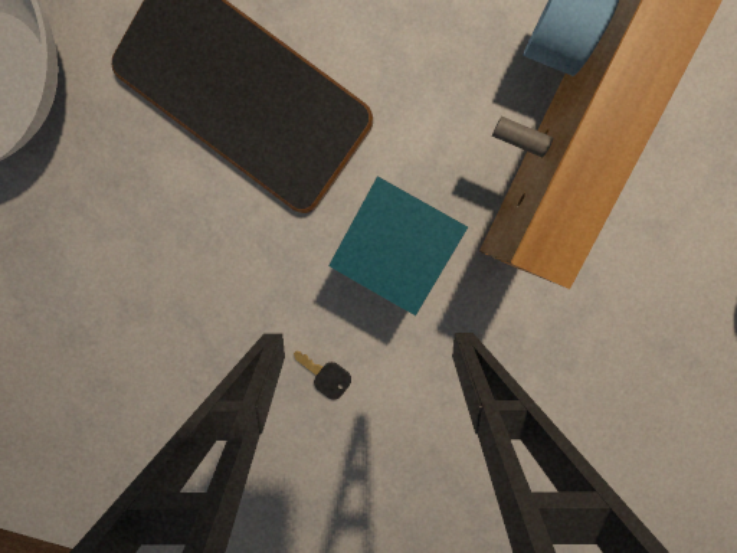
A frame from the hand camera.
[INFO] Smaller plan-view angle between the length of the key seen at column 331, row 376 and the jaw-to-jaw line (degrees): 37°
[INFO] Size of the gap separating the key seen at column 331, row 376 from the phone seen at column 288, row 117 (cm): 8cm
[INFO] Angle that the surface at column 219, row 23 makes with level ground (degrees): 0°
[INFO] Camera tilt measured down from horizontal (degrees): 81°
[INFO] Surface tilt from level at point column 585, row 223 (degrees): 0°
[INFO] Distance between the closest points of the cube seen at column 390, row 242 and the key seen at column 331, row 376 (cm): 6cm
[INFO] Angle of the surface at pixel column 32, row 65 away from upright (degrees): 90°
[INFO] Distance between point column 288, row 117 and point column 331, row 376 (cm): 15cm
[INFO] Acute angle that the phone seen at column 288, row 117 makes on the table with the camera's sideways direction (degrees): 37°
